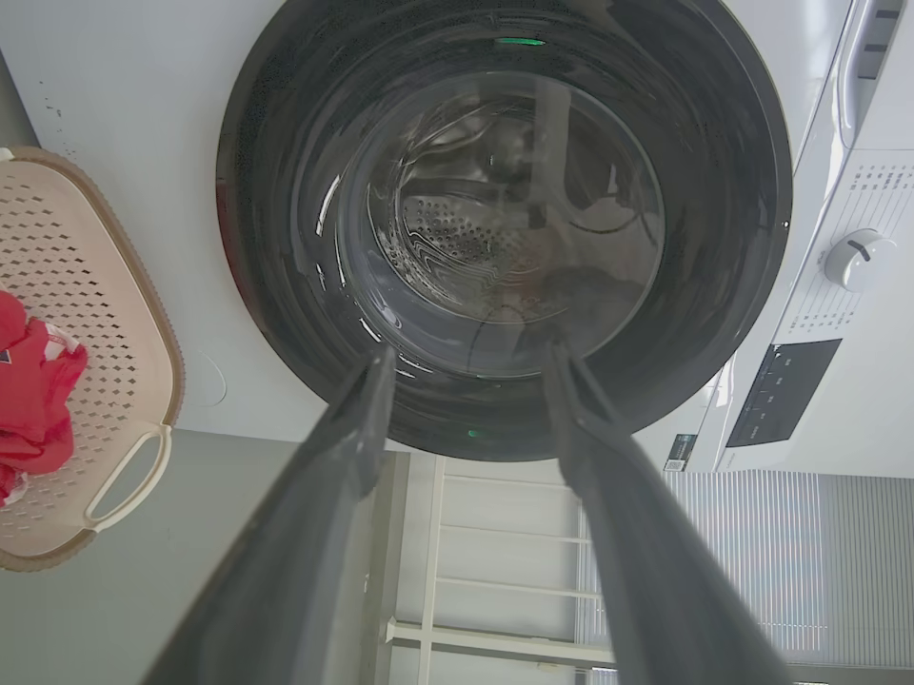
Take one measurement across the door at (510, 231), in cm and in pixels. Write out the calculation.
True span ≈ 49.0 cm
Endpoints: (222, 231), (786, 231)
Span in the image = 786 - 222 = 564 px
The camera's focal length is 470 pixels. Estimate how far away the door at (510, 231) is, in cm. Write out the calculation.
Distance from the camera = focal length · true span / span in the image = 470 · 49.0 / 564 = 40.8 cm
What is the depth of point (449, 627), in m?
1.907
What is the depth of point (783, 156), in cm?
35.2
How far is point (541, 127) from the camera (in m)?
0.423
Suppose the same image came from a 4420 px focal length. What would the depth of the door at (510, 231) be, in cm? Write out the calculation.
Distance from the camera = focal length · true span / span in the image = 4420 · 49.0 / 564 = 384.0 cm
